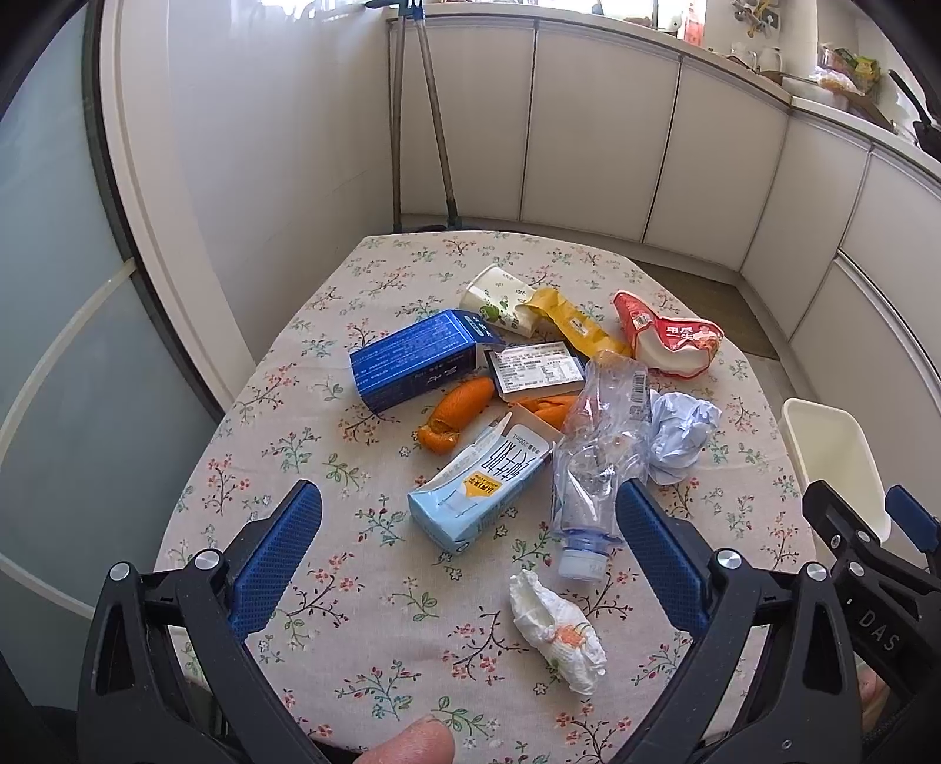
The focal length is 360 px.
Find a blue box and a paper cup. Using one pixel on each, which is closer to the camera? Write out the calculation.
Blue box: at (412, 359), depth ≈ 31.2 cm
Paper cup: at (500, 300), depth ≈ 39.6 cm
Compare the depths: 31.2 < 39.6
Closer to the camera: blue box
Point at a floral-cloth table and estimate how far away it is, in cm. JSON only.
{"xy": [365, 647], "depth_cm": 19.2}
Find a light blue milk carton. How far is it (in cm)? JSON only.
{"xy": [480, 491], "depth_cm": 24.8}
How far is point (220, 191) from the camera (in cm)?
37.2
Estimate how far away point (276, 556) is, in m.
0.076
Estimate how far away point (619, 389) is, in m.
0.283
